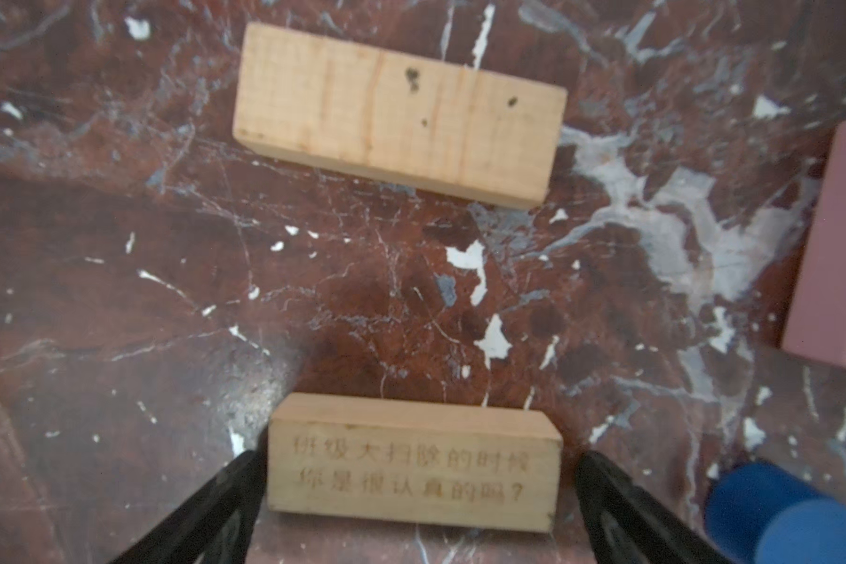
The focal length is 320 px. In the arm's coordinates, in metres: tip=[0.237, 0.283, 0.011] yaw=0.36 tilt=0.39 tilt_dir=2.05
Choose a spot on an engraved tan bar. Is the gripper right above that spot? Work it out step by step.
Engraved tan bar: pixel (414, 462)
Spot straight below the gripper: (412, 466)
Offset right in the image ≈ 0.001 m
Offset up in the image ≈ 0.008 m
Image right, in the arm's axes = (cos(yaw), sin(yaw)) = (cos(0.36), sin(0.36)) = (0.936, 0.352)
Image up, in the arm's axes = (-sin(yaw), cos(yaw)) = (-0.352, 0.936)
Move = offset right · image right + offset up · image up = 0.001 · (0.936, 0.352) + 0.008 · (-0.352, 0.936) = (-0.002, 0.008) m
Target = tip + move = (0.237, 0.283) + (-0.002, 0.008) = (0.235, 0.291) m
Distance to move = √((-0.002)² + 0.008²) = 0.008 m
Lined up (within 0.02 m)? 0.008 < 0.02, so yes
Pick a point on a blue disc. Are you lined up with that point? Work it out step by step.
Blue disc: pixel (788, 513)
Spot straight below the gripper: (412, 466)
Offset right in the image ≈ 0.097 m
Offset up in the image ≈ -0.003 m
Image right, in the arm's axes = (cos(yaw), sin(yaw)) = (cos(0.36), sin(0.36)) = (0.936, 0.352)
Image up, in the arm's axes = (-sin(yaw), cos(yaw)) = (-0.352, 0.936)
Move = offset right · image right + offset up · image up = 0.097 · (0.936, 0.352) + (-0.003) · (-0.352, 0.936) = (0.092, 0.031) m
Target = tip + move = (0.237, 0.283) + (0.092, 0.031) = (0.329, 0.314) m
Distance to move = √(0.092² + 0.031²) = 0.097 m
Lined up (within 0.02 m)? 0.097 ≥ 0.02, so no
